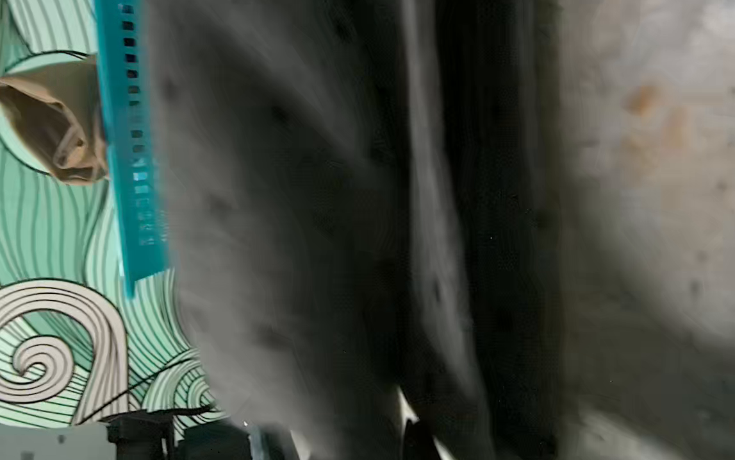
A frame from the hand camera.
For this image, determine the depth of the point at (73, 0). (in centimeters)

49.2 cm

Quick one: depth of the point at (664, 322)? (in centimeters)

6.8 cm

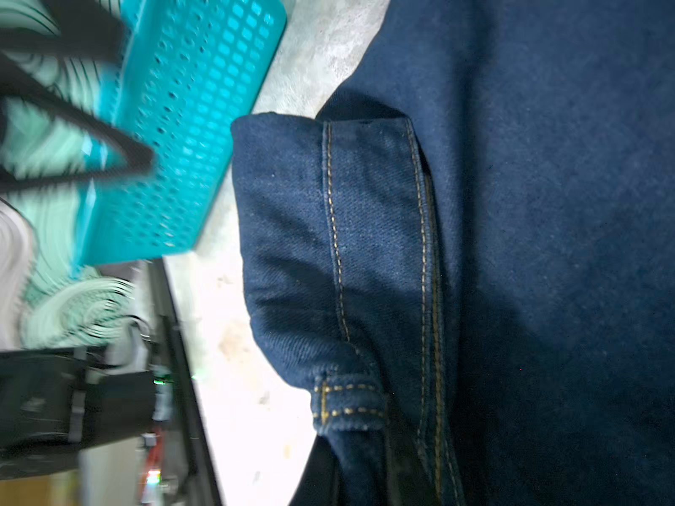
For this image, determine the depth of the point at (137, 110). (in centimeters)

25.8 cm

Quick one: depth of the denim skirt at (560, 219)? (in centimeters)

8.8 cm

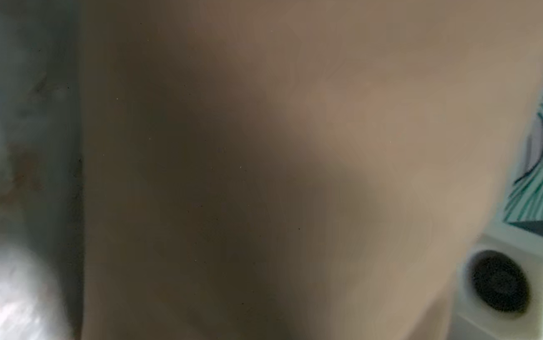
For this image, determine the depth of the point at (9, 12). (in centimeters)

6.6 cm

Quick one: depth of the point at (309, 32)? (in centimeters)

5.7 cm

